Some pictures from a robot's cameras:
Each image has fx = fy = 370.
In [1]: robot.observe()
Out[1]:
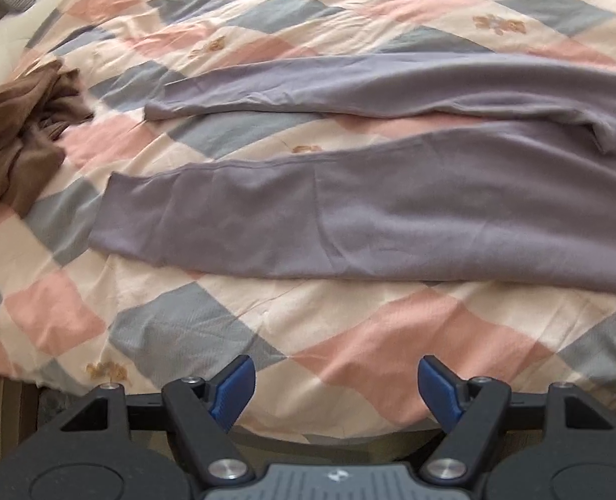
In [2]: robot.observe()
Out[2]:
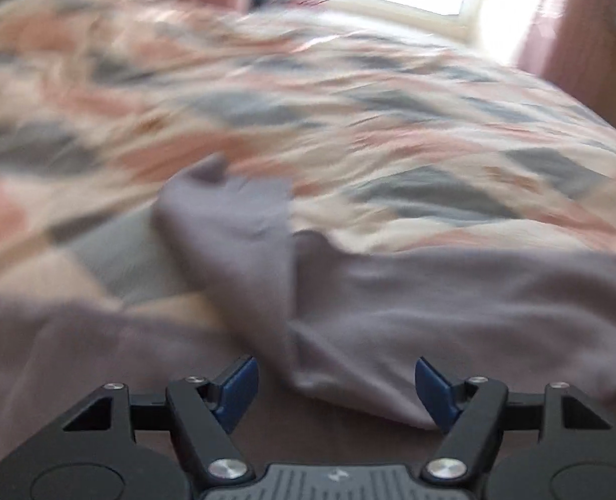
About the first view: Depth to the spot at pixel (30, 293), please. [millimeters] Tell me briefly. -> 435 mm, roughly.
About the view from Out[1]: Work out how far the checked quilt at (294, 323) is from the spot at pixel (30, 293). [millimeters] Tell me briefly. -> Approximately 411 mm.
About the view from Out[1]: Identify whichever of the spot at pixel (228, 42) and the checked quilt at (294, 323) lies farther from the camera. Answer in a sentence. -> The spot at pixel (228, 42) is the more distant one.
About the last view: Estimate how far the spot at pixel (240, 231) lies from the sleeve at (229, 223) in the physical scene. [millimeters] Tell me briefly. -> Looks like 14 mm.
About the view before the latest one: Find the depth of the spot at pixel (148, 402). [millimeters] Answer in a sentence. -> I'd say 86 mm.
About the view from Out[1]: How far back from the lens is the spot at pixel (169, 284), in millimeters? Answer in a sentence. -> It's roughly 391 mm from the lens.
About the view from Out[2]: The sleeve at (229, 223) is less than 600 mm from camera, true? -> Yes.
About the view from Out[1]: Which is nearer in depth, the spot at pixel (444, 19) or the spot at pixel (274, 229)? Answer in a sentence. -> Pretty sure it's the spot at pixel (274, 229).
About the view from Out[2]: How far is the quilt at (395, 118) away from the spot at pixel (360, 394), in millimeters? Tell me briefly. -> Around 468 mm.
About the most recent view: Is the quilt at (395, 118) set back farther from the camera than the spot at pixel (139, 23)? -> No.
